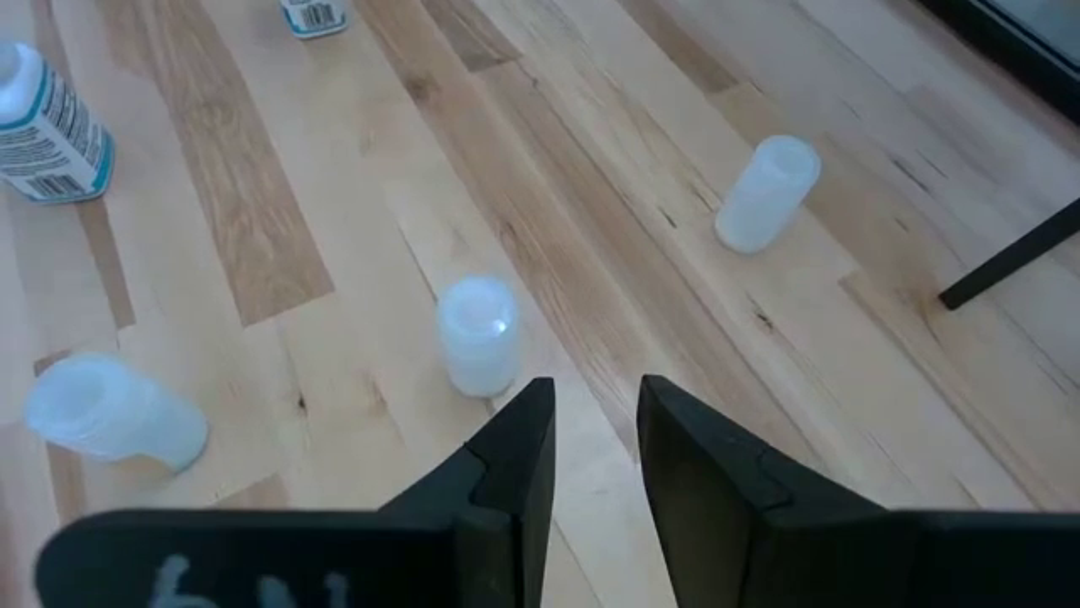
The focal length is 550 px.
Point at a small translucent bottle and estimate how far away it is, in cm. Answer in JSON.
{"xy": [478, 306], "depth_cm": 21.4}
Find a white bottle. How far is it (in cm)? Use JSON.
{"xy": [773, 184], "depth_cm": 26.3}
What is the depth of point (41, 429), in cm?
18.3
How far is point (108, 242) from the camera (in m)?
0.29
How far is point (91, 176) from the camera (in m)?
0.29
